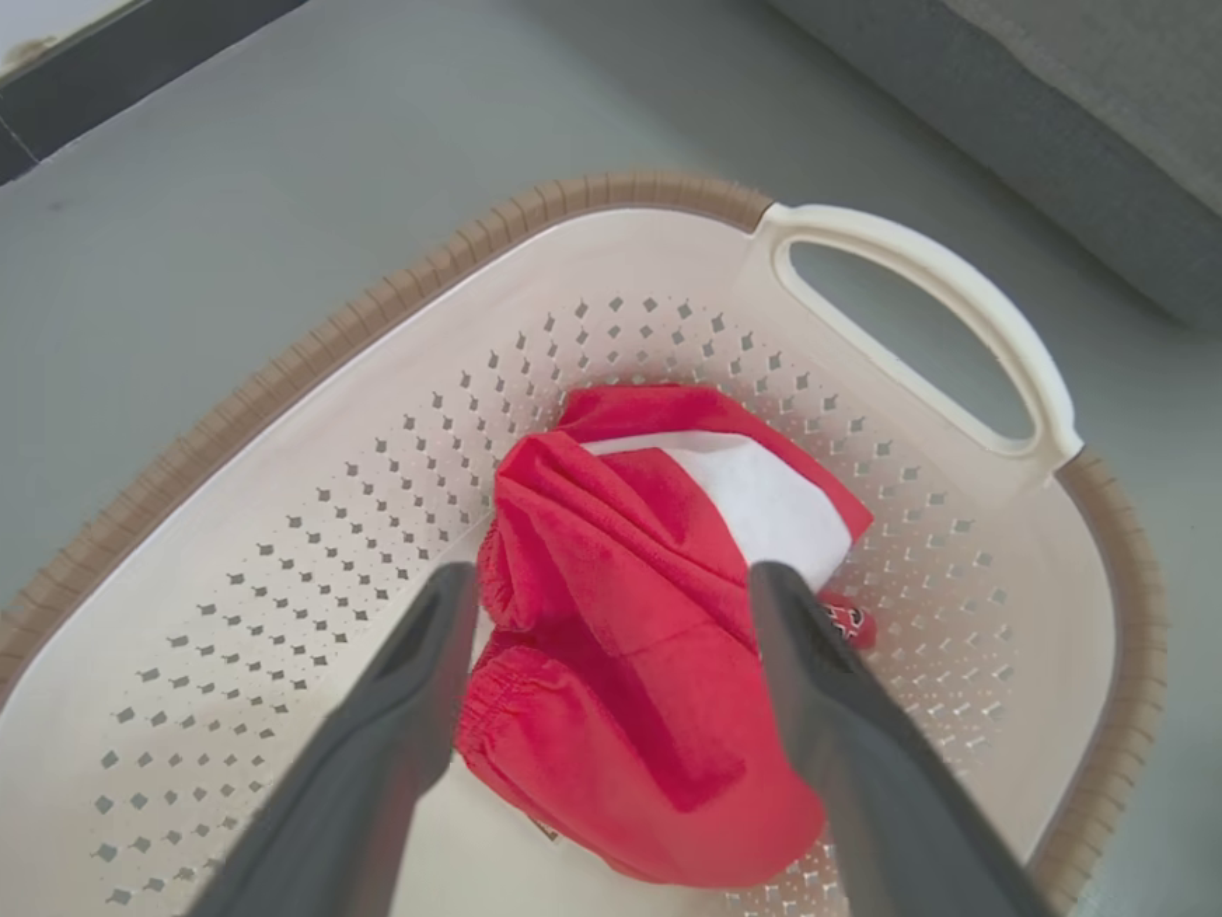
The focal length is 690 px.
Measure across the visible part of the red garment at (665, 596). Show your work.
True span ≈ 18.0 cm
Endpoints: (622, 872), (699, 386)
Span in pixels = √((699 - 622)² + (872 - 386)²) = 492 px
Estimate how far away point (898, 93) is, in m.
0.36
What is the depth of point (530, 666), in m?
0.26
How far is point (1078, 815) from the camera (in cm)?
16.1
